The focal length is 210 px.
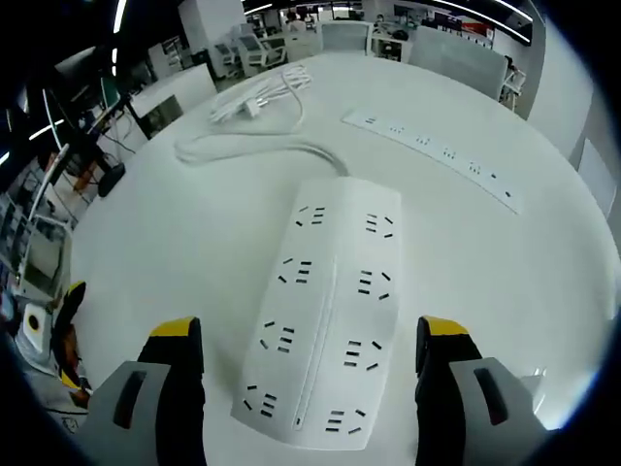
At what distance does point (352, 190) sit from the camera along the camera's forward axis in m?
0.163

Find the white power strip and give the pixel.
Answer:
[331, 320]

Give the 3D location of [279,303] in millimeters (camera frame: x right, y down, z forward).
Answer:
(-18, 46, 124)

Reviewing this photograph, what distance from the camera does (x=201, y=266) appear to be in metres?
0.179

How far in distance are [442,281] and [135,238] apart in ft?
1.186

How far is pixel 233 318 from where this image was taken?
15.1 centimetres

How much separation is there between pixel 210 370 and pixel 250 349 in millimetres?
61

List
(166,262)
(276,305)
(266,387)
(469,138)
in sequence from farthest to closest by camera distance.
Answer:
(469,138) > (166,262) > (276,305) > (266,387)

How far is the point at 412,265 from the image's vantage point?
150 millimetres

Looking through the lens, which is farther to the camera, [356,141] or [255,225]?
[356,141]

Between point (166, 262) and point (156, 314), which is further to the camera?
point (166, 262)

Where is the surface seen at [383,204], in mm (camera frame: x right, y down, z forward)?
(61, -22, 158)

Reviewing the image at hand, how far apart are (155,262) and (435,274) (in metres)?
0.284

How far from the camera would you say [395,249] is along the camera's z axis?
0.133 m

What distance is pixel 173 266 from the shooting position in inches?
7.17

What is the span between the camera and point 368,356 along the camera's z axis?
0.323 ft

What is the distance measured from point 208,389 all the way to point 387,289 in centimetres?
16.3

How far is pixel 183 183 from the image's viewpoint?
251 millimetres
